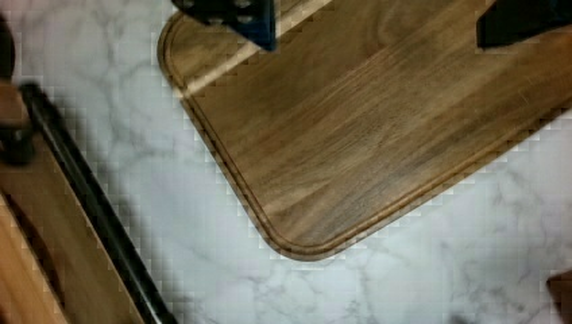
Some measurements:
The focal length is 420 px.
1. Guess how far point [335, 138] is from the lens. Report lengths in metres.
It's 0.422 metres away.
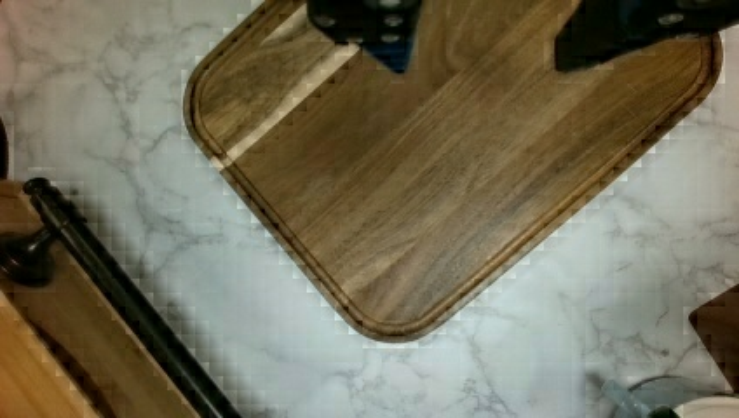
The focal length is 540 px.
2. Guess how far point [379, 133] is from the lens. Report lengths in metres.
It's 0.459 metres away.
